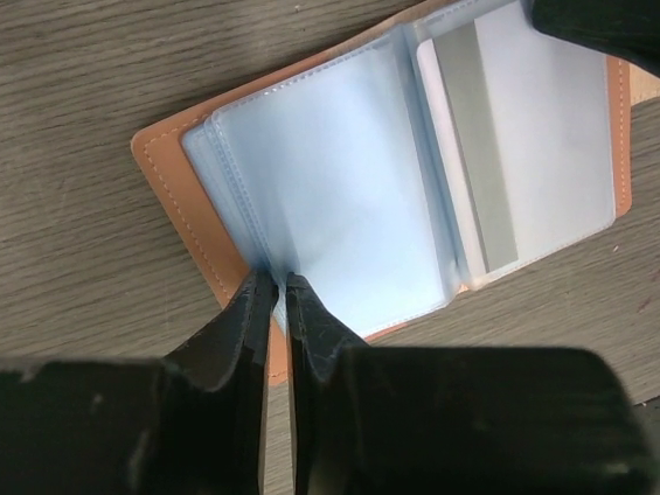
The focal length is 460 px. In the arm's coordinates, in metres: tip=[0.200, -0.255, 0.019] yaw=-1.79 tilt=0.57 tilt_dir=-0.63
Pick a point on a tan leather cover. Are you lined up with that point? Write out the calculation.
Tan leather cover: at (162, 160)
Where the gripper would land: (276, 281)
Gap right in the image ≈ -0.032 m
Gap up in the image ≈ 0.042 m
Image right, in the arm's axes = (cos(yaw), sin(yaw)) = (cos(-1.79), sin(-1.79)) = (-0.217, -0.976)
Image up, in the arm's axes = (-sin(yaw), cos(yaw)) = (0.976, -0.217)
Move = gap right · image right + gap up · image up = -0.032 · (-0.217, -0.976) + 0.042 · (0.976, -0.217) = (0.048, 0.022) m
Target = tip + move = (0.200, -0.255) + (0.048, 0.022) = (0.248, -0.233) m
Distance to move = √(0.048² + 0.022²) = 0.053 m
Lined up (within 0.02 m)? 0.053 ≥ 0.02, so no
